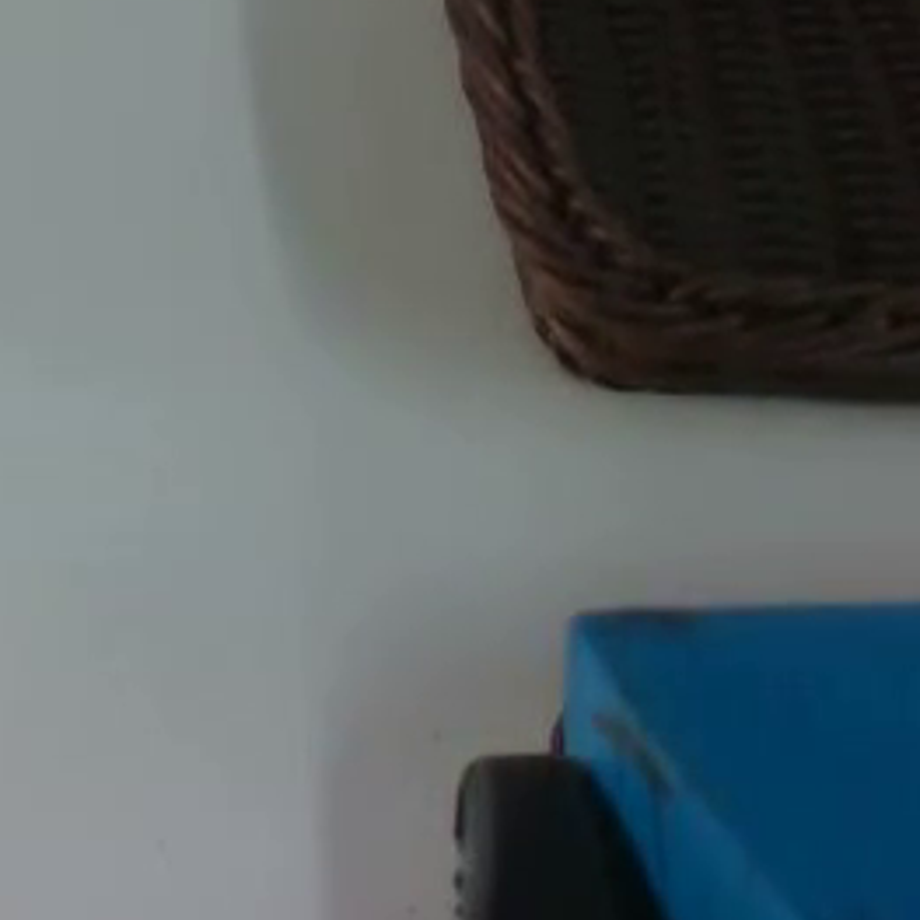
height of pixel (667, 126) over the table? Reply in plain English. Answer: Measured up from the table, pixel (667, 126) is at 17 mm.
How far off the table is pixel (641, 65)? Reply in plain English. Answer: Measured up from the table, pixel (641, 65) is at 17 mm.
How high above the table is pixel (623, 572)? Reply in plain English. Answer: Measured up from the table, pixel (623, 572) is at 0 mm.
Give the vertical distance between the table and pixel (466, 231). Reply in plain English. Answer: Relative to the table, the height of pixel (466, 231) is 0 mm.
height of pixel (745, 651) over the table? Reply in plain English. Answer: Measured up from the table, pixel (745, 651) is at 282 mm.
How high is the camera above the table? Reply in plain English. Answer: The lens's height over the table is 370 mm.
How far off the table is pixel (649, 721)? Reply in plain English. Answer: Pixel (649, 721) is 285 mm above the table.
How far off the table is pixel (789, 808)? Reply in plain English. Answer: Pixel (789, 808) is 291 mm above the table.
